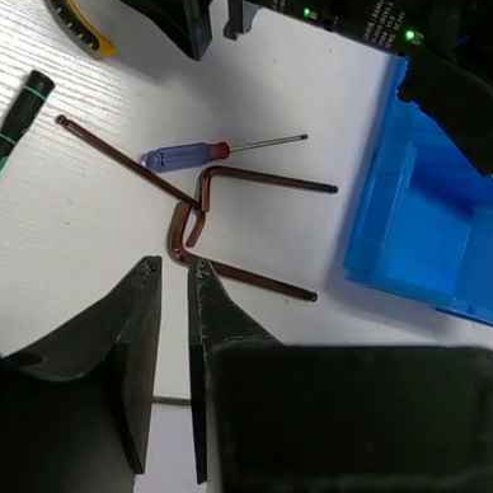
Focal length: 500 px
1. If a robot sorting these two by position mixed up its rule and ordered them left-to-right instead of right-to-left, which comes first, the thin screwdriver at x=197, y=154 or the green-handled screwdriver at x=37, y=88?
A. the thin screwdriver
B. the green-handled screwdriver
B
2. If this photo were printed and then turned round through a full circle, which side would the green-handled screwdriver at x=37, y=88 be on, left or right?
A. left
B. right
A
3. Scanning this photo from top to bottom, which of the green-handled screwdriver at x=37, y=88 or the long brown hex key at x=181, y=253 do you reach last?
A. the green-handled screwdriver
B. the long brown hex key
B
